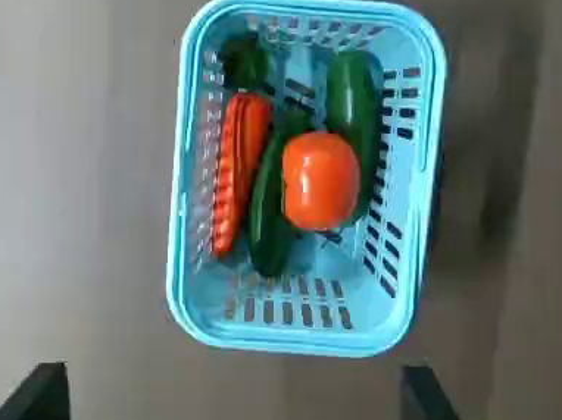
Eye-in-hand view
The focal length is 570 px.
fingers to the orange-red tomato seen at (x=321, y=165) forward along the tool axis	33.1 centimetres.
finger alignment to the orange-red tomato seen at (x=321, y=165)	5.1 centimetres right, 2.2 centimetres up.
TCP lateral offset to the dark green cucumber seen at (x=272, y=235)	1.0 centimetres right.
Own-frame vertical end effector shift toward the carrot seen at (x=246, y=125)	Up.
tool tip to the carrot seen at (x=246, y=125) along axis	39.0 centimetres.
